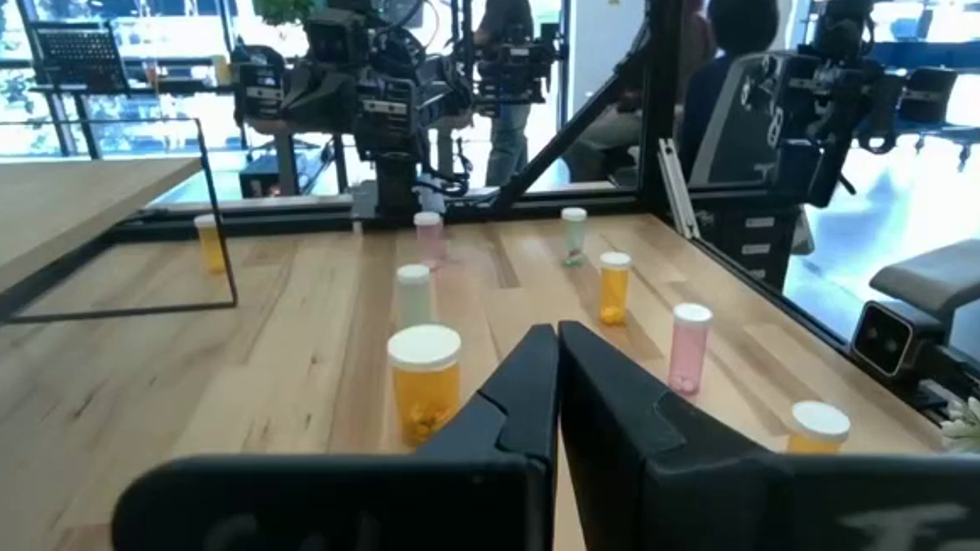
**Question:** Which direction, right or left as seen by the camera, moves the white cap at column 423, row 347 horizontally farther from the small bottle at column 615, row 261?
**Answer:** left

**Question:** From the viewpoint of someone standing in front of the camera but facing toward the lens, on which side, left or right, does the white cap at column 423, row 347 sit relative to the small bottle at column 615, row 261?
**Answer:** right

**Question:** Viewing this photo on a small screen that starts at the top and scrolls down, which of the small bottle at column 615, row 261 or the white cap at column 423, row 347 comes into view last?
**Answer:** the white cap

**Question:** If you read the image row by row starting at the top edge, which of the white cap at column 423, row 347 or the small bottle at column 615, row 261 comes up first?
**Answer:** the small bottle

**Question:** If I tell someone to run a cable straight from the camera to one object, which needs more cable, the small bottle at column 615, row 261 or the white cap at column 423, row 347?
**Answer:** the small bottle

